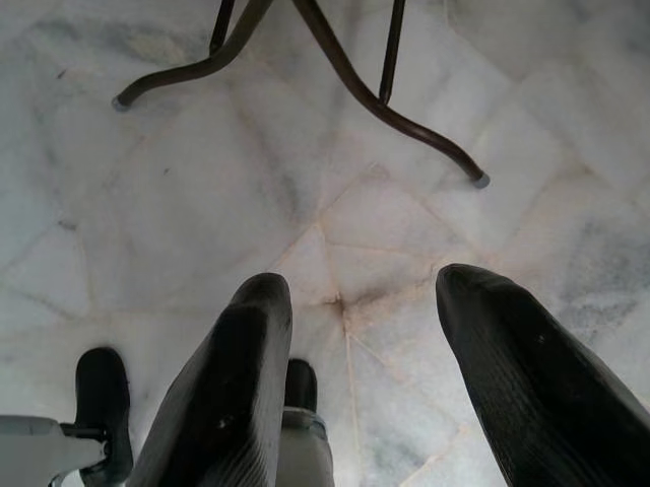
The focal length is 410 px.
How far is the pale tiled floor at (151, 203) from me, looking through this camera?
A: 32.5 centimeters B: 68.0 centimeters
B: 68.0 centimeters
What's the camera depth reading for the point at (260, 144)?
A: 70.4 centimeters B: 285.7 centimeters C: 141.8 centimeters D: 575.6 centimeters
A: 70.4 centimeters
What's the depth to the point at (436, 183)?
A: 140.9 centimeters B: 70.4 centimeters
B: 70.4 centimeters
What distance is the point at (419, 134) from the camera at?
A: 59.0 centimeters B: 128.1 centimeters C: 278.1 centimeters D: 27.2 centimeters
A: 59.0 centimeters
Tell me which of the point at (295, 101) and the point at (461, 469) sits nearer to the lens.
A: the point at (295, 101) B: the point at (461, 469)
B: the point at (461, 469)
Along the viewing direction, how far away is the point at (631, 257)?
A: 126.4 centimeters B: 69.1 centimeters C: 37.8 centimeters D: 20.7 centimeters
B: 69.1 centimeters
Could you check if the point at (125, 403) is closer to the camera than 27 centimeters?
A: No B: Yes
A: No
